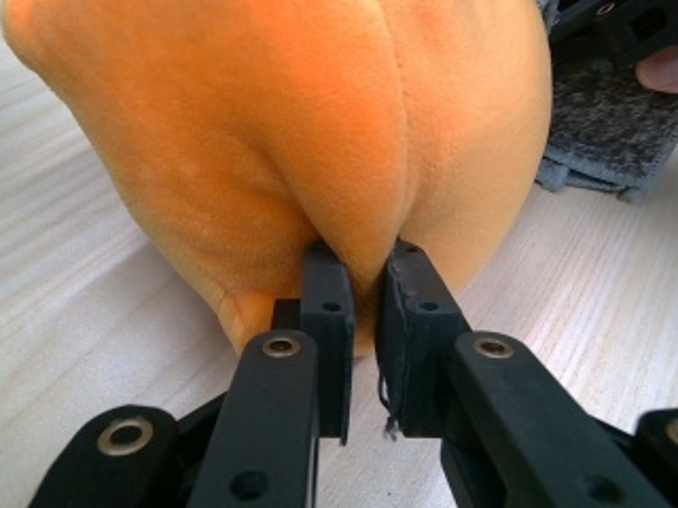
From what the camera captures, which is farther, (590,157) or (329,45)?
(590,157)

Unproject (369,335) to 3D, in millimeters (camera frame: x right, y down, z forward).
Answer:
(7, 18, 104)

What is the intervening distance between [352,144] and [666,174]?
208 mm

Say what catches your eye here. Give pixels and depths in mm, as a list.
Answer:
- orange plush (295, 128): 93 mm
- grey cloth (611, 117): 189 mm

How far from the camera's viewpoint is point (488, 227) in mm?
124

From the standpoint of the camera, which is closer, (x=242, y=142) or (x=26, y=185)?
(x=242, y=142)

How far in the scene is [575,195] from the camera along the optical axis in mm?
207

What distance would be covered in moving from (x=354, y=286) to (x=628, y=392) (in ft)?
0.36

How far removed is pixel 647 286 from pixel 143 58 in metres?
0.19

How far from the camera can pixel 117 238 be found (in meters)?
0.15

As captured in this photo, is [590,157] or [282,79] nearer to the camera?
[282,79]

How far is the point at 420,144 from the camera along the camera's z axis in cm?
10.3

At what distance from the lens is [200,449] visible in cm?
6.5

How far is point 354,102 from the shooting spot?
0.09 m

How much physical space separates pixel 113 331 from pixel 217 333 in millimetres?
30

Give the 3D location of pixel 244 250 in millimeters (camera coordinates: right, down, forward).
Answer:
(-20, -1, 99)

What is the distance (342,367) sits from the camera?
0.08 meters

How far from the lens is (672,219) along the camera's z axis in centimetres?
20.8
